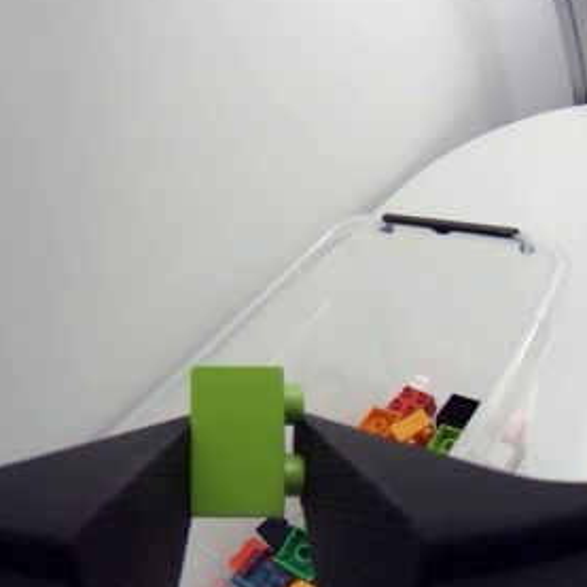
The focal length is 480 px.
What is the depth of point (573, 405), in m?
0.330
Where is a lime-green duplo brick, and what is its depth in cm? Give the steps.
Position in the image: (232, 410)
Endpoints: (246, 365), (246, 516)
Size in pixels = 516 − 365 = 151 px
Actual size ≈ 3.1 cm
Distance from the camera = focal length × actual size / size in pixels = 480 × 3.1 / 151 = 9.9 cm
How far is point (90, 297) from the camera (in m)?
0.528
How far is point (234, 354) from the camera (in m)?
0.310
